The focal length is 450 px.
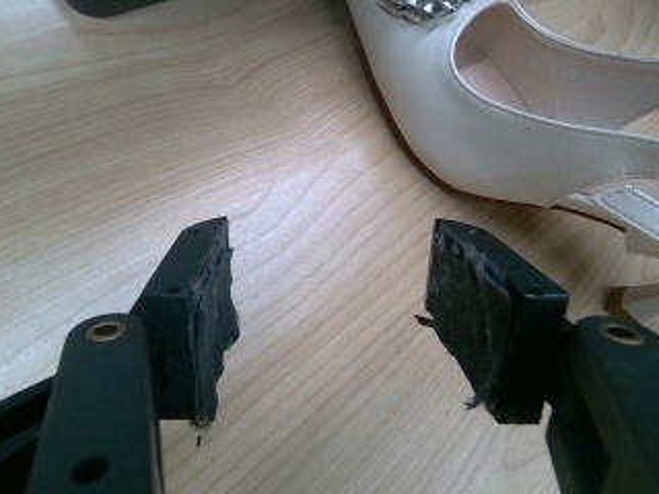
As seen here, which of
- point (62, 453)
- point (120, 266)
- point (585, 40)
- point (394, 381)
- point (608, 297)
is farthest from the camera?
point (585, 40)

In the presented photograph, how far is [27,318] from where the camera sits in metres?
0.121

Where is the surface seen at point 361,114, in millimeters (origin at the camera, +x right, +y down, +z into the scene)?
(14, -59, 202)

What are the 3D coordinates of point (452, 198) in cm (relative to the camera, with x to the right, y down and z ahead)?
(5.3, -2.1, 20.3)

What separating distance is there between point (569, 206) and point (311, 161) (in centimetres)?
9.9

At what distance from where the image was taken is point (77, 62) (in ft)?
0.519

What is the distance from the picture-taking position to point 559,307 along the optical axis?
0.246ft

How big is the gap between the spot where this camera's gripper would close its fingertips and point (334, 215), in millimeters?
66

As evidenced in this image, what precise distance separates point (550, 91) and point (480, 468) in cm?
16.5

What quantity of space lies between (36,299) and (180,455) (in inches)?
2.46

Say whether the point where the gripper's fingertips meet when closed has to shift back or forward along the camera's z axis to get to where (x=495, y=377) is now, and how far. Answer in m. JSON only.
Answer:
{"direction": "back", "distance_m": 0.031}

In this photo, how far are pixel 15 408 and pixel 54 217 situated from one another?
3.54 inches

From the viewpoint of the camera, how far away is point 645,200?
13.8cm

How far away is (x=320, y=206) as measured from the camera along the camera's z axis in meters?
0.175

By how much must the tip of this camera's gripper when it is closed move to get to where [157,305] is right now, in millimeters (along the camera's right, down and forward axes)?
(-27, 8, -41)

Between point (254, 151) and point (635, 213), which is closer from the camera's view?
point (635, 213)

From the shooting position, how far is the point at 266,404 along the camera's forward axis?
0.456 feet

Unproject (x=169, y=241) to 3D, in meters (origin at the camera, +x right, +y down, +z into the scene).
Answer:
(-0.054, -0.002, 0.146)

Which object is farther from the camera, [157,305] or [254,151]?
[254,151]

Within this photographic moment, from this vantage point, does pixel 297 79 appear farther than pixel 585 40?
No

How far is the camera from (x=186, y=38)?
0.596 feet

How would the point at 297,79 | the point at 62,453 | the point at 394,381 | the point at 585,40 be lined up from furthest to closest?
the point at 585,40
the point at 297,79
the point at 394,381
the point at 62,453

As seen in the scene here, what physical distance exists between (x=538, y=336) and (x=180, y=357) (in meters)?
0.060

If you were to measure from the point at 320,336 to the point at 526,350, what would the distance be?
86 mm

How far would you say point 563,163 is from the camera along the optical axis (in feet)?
0.536

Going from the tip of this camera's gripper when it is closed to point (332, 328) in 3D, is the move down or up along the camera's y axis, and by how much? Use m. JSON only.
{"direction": "down", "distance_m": 0.027}

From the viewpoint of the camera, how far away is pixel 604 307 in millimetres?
213
